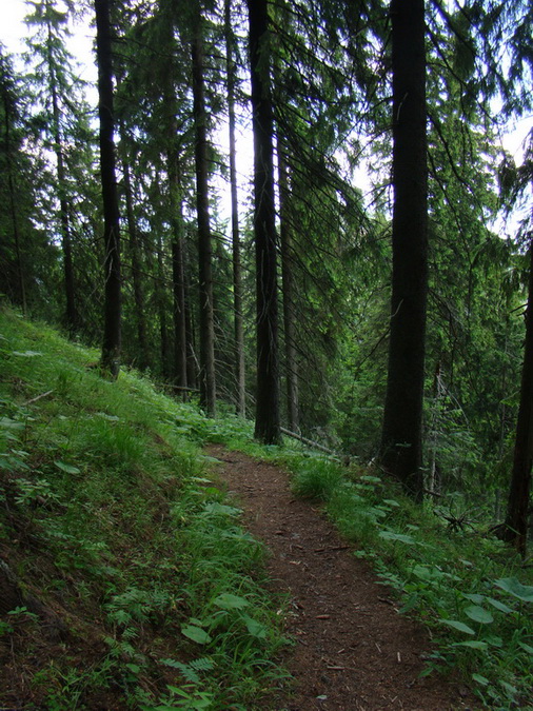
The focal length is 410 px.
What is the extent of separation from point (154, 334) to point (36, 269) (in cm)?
852

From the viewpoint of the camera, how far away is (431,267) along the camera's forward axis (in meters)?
7.17

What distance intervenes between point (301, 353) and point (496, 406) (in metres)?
10.8

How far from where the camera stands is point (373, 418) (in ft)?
42.3

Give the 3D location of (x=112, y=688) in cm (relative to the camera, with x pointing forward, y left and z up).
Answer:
(175, 66, -143)

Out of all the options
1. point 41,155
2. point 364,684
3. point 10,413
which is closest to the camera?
point 364,684

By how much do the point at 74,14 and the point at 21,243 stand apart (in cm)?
610

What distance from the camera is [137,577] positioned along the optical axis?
259 centimetres

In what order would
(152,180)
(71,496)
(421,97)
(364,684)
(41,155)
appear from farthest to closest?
1. (41,155)
2. (152,180)
3. (421,97)
4. (71,496)
5. (364,684)

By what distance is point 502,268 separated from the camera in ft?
21.4

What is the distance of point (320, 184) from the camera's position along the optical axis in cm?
684

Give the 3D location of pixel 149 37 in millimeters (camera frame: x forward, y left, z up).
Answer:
(7387, 2129, 5765)

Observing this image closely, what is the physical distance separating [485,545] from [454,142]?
5915 mm

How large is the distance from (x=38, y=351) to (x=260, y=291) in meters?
3.66

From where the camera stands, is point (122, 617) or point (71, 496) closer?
point (122, 617)

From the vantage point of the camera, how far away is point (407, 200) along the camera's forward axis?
16.5 ft

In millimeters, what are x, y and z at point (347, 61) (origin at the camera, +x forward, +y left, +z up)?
(6371, -1260, 4594)

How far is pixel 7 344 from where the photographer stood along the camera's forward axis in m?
5.62

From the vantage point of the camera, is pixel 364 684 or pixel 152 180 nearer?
pixel 364 684

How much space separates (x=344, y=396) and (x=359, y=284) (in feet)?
37.5

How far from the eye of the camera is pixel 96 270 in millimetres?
14117

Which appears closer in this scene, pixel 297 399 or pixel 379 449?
pixel 379 449

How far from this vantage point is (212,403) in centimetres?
1036
